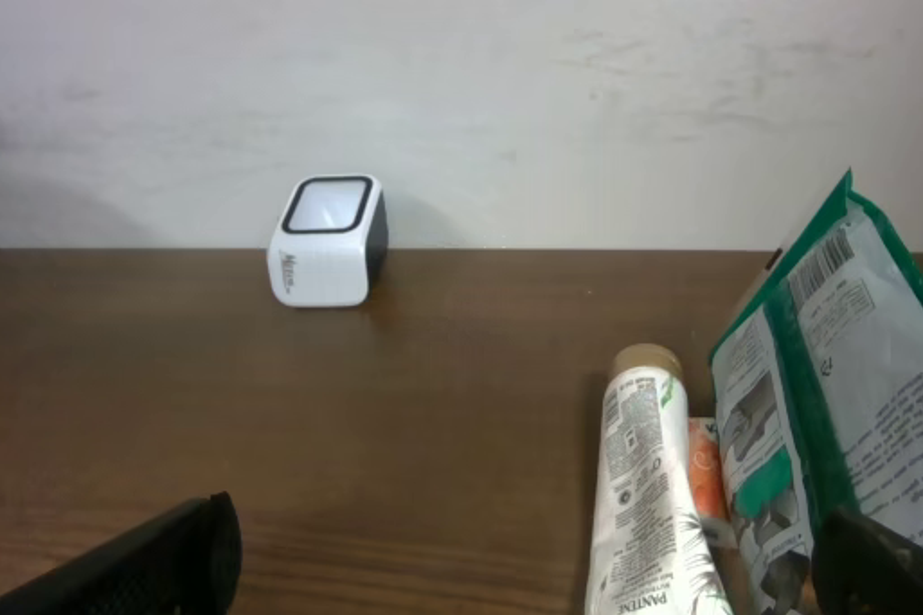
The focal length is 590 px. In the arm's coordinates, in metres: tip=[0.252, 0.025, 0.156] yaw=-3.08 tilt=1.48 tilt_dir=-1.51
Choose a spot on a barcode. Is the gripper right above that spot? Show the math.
Barcode: pixel (830, 254)
Spot straight below the gripper: below the picture
Gap right in the picture ~ 0.148 m
Gap up in the picture ~ 0.187 m
Picture right, in the arm's axes = (cos(yaw), sin(yaw)) = (cos(-3.08), sin(-3.08)) = (-0.998, -0.062)
Picture up, in the arm's axes = (-sin(yaw), cos(yaw)) = (0.062, -0.998)
Move = gap right * picture right + gap up * picture up = 0.148 * (-0.998, -0.062) + 0.187 * (0.062, -0.998) = (-0.136, -0.196) m
Goal = tip + move = (0.252, 0.025) + (-0.136, -0.196) = (0.116, -0.171) m
Distance to move = sqrt((-0.136)**2 + (-0.196)**2) = 0.239 m
Lined up (within 0.02 m)? 0.239 >= 0.02, so no
